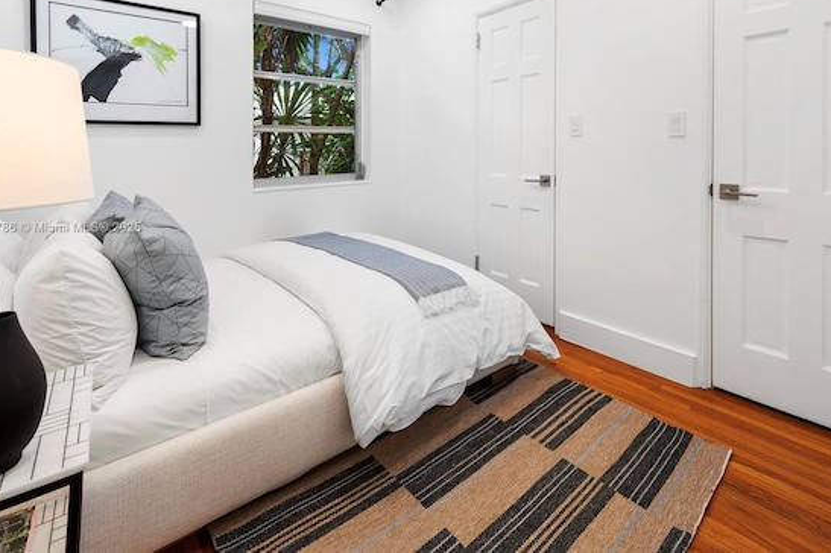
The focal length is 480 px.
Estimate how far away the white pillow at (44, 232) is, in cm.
193.9
